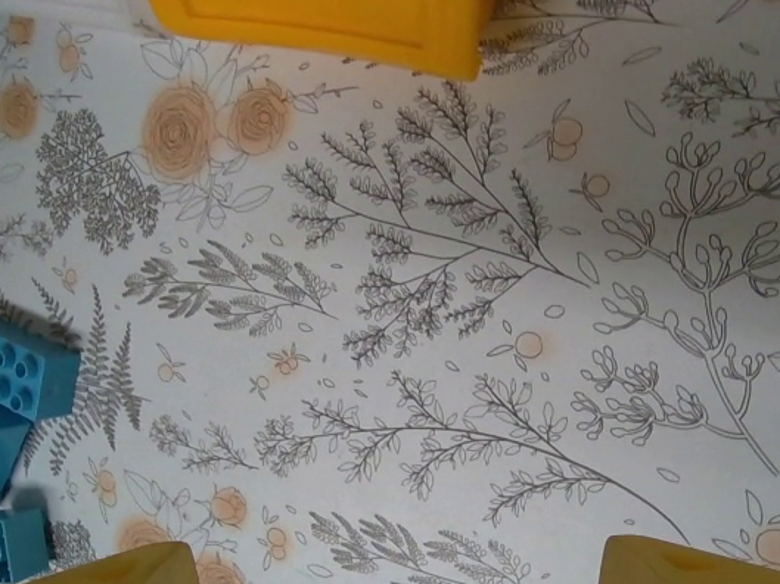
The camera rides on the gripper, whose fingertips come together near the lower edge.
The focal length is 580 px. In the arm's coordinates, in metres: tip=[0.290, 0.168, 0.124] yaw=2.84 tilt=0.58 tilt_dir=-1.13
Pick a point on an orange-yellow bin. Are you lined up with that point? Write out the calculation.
Orange-yellow bin: at (415, 30)
Spot straight below the gripper: (529, 444)
Gap right in the image ≈ -0.022 m
Gap up in the image ≈ 0.125 m
Image right, in the arm's axes = (cos(yaw), sin(yaw)) = (cos(2.84), sin(2.84)) = (-0.955, 0.297)
Image up, in the arm's axes = (-sin(yaw), cos(yaw)) = (-0.297, -0.955)
Move = gap right × image right + gap up × image up = -0.022 × (-0.955, 0.297) + 0.125 × (-0.297, -0.955) = (-0.016, -0.126) m
New position = tip + move = (0.290, 0.168) + (-0.016, -0.126) = (0.274, 0.042) m
Length of the move = √((-0.016)² + (-0.126)²) = 0.127 m
Lined up (within 0.02 m)? 0.127 ≥ 0.02, so no
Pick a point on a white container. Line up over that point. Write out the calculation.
White container: at (101, 15)
Spot straight below the gripper: (529, 444)
Gap right in the image ≈ -0.150 m
Gap up in the image ≈ 0.161 m
Image right, in the arm's axes = (cos(yaw), sin(yaw)) = (cos(2.84), sin(2.84)) = (-0.955, 0.297)
Image up, in the arm's axes = (-sin(yaw), cos(yaw)) = (-0.297, -0.955)
Move = gap right × image right + gap up × image up = -0.150 × (-0.955, 0.297) + 0.161 × (-0.297, -0.955) = (0.095, -0.198) m
New position = tip + move = (0.290, 0.168) + (0.095, -0.198) = (0.385, -0.030) m
Length of the move = √(0.095² + (-0.198)²) = 0.220 m
Lined up to begin with (within 0.02 m)? 0.220 ≥ 0.02, so no
